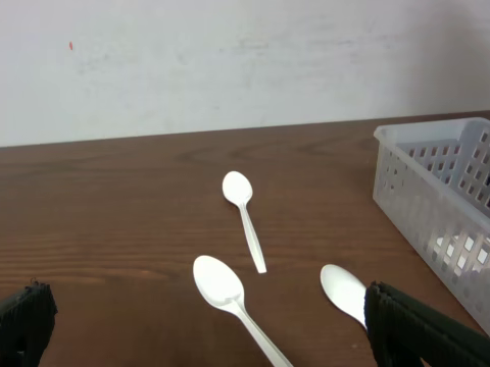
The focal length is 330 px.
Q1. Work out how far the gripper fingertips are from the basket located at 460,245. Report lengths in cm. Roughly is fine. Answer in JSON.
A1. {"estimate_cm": 26}

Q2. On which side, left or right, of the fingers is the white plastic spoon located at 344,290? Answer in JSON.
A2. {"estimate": "right"}

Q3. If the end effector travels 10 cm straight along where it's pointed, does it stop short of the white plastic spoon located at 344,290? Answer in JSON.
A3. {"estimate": true}

